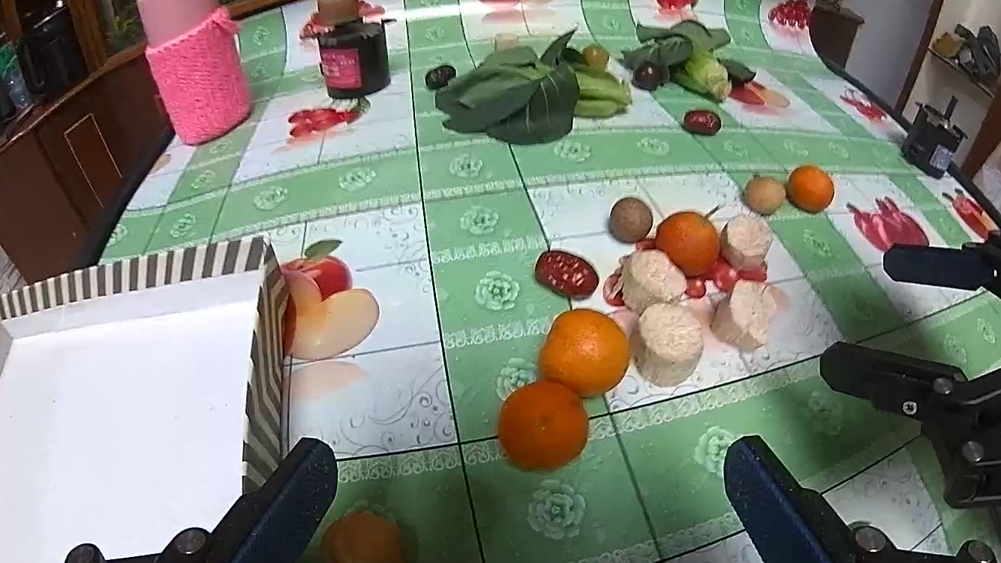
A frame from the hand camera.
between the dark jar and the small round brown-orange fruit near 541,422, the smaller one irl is the small round brown-orange fruit.
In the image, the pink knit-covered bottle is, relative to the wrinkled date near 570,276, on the left.
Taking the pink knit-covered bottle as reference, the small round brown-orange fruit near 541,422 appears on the right side in the photo.
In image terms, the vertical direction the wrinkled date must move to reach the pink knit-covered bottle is up.
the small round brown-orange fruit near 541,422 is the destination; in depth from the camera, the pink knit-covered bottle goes closer
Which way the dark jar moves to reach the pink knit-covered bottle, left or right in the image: left.
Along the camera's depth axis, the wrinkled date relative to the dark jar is closer.
